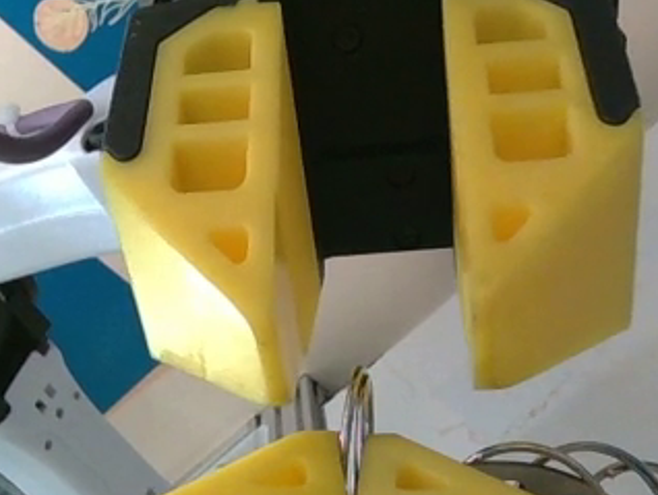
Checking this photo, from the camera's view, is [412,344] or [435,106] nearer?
[435,106]

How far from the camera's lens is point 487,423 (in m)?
0.651

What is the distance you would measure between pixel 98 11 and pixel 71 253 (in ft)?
1.482

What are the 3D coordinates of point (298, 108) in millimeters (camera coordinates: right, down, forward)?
(-6, -28, 162)

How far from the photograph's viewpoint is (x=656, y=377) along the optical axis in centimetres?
55.6

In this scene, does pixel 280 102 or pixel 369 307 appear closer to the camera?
pixel 280 102

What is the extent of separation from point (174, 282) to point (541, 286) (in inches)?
1.80

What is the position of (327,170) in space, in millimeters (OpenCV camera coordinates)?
(0, -16, 168)

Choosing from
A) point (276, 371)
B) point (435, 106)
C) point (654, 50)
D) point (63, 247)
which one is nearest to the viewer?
point (276, 371)

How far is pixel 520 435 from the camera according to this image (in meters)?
0.616

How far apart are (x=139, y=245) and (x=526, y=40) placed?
6.6 cm

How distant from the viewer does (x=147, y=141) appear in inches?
4.55

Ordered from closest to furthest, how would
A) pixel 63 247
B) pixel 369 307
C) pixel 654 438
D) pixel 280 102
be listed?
pixel 280 102 < pixel 63 247 < pixel 654 438 < pixel 369 307

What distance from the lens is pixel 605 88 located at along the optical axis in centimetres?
11.1

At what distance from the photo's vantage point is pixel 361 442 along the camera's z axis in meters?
0.088

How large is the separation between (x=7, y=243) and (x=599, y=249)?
0.939ft

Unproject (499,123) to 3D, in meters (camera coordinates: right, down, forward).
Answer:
(0.023, -0.017, 0.110)

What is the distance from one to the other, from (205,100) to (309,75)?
4.1 cm

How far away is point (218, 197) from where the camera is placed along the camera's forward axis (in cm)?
10.7

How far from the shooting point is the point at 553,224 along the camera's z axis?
98 millimetres

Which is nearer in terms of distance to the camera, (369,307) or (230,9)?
(230,9)

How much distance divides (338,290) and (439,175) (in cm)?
69.9

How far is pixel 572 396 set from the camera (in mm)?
603
